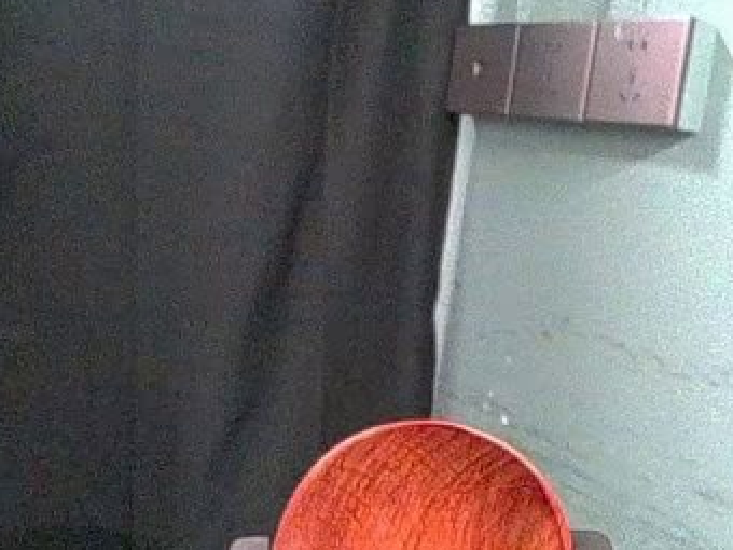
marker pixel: No marker in view
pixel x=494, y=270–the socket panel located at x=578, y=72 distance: 0.22 m
